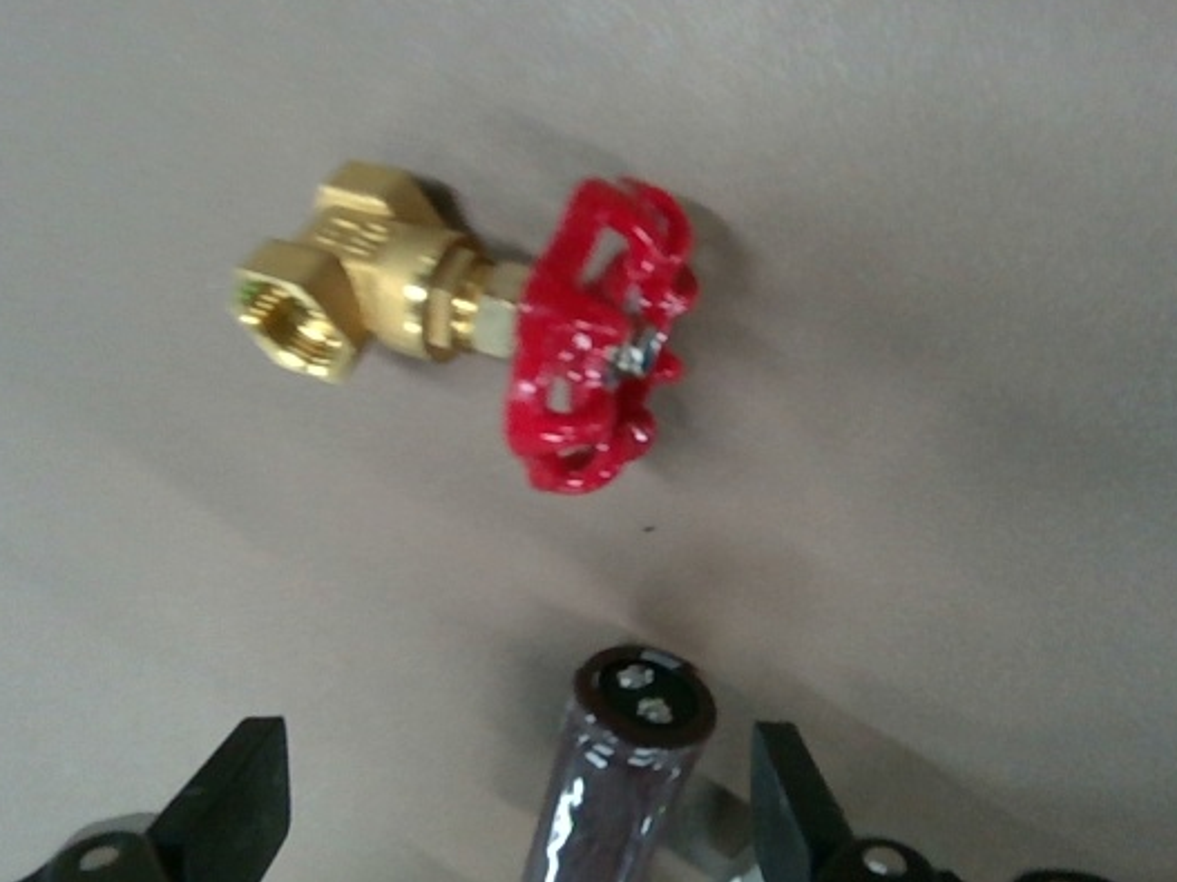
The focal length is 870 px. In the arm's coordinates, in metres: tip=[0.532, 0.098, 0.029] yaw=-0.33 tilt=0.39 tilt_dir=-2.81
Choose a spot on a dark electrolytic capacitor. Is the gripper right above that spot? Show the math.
Dark electrolytic capacitor: at (622, 796)
Spot straight below the gripper: (573, 674)
Offset right in the picture ≈ 0.018 m
Offset up in the picture ≈ -0.006 m
Picture right, in the arm's axes = (cos(yaw), sin(yaw)) = (cos(-0.33), sin(-0.33)) = (0.946, -0.324)
Picture up, in the arm's axes = (-sin(yaw), cos(yaw)) = (0.324, 0.946)
Move = offset right · picture right + offset up · picture up = 0.018 · (0.946, -0.324) + (-0.006) · (0.324, 0.946) = (0.015, -0.012) m
New position = tip + move = (0.532, 0.098) + (0.015, -0.012) = (0.547, 0.086) m
Length of the move = √(0.015² + (-0.012)²) = 0.019 m
Lined up (within 0.02 m)? 0.019 < 0.02, so yes
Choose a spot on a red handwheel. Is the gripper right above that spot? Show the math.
Red handwheel: at (588, 338)
Spot straight below the gripper: (573, 674)
Offset right in the picture ≈ 0.020 m
Offset up in the picture ≈ 0.087 m
Picture right, in the arm's axes = (cos(yaw), sin(yaw)) = (cos(-0.33), sin(-0.33)) = (0.946, -0.324)
Picture up, in the arm's axes = (-sin(yaw), cos(yaw)) = (0.324, 0.946)
Move = offset right · picture right + offset up · picture up = 0.020 · (0.946, -0.324) + 0.087 · (0.324, 0.946) = (0.047, 0.076) m
New position = tip + move = (0.532, 0.098) + (0.047, 0.076) = (0.579, 0.174) m
Length of the move = √(0.047² + 0.076²) = 0.089 m
Lined up (within 0.02 m)? 0.089 ≥ 0.02, so no
